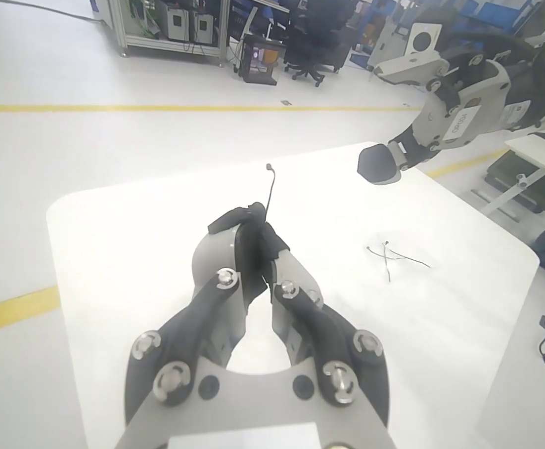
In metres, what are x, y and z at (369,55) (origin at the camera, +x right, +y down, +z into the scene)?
(2.078, -3.663, 5.026)

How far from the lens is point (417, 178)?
76.7cm

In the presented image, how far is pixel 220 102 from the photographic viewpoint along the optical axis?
2297mm

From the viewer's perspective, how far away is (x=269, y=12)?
2.888 meters

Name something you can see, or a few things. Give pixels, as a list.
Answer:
- loose zip ties (392, 257)
- thin black zip tie (269, 167)

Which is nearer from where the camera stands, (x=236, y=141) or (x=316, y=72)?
(x=236, y=141)

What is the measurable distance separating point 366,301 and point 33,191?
1568mm

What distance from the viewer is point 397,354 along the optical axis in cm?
33.6

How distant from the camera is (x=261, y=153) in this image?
1.889 metres

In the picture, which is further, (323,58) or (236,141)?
(323,58)

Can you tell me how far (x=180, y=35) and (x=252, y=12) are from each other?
2.881ft

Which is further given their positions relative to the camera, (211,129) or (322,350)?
(211,129)

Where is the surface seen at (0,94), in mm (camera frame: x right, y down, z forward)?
(-1900, -902, 1461)

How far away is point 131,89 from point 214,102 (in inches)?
29.27

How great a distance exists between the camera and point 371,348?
0.072 m

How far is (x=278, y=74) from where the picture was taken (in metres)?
3.384

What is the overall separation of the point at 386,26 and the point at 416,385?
641.2cm

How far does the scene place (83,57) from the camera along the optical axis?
7.019 ft
